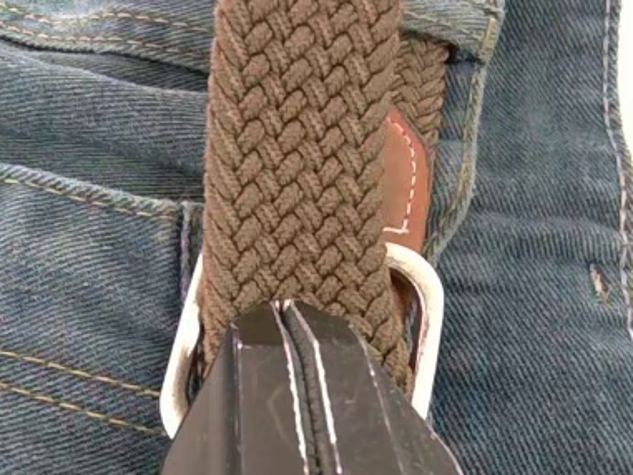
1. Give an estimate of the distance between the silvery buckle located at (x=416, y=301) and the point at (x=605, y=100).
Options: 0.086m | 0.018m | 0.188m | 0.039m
0.086m
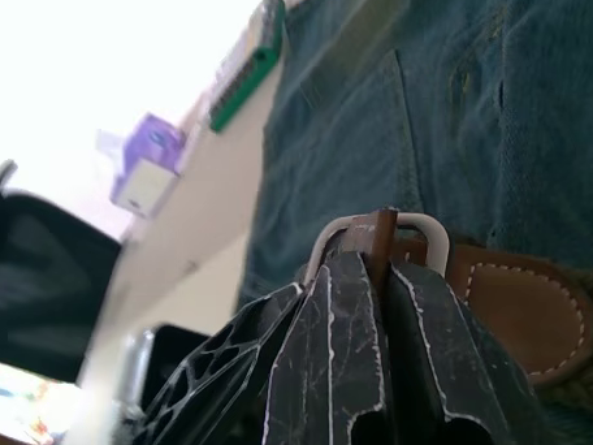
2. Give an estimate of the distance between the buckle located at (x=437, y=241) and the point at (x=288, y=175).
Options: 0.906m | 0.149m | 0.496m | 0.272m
0.272m
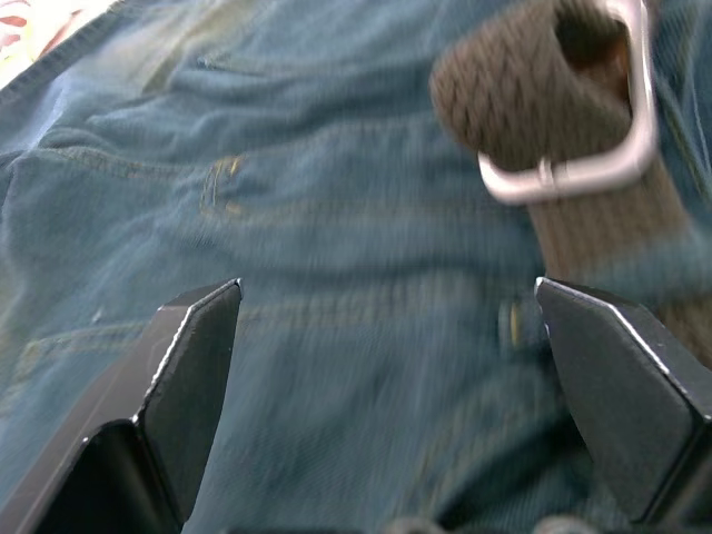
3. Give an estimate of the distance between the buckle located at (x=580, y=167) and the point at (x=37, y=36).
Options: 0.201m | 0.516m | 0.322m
0.516m
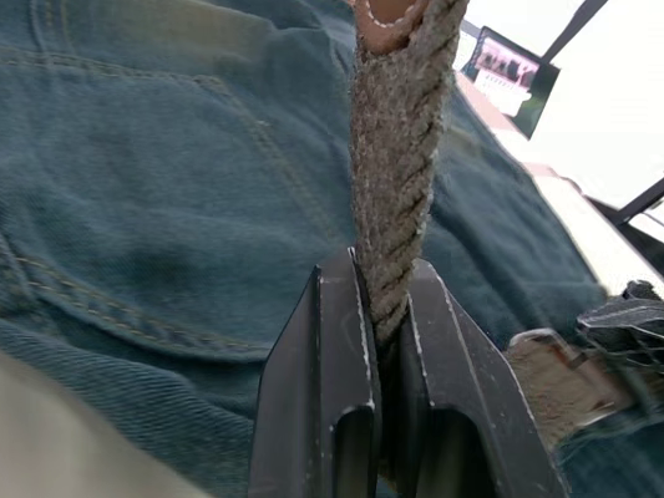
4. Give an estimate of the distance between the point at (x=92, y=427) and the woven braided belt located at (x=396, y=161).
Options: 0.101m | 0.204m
0.101m
